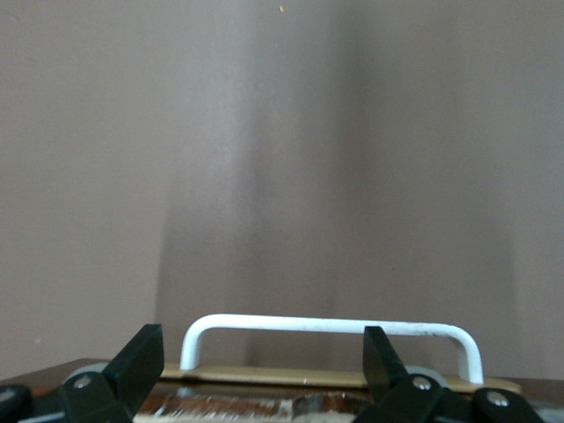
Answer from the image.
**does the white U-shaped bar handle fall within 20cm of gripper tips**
yes

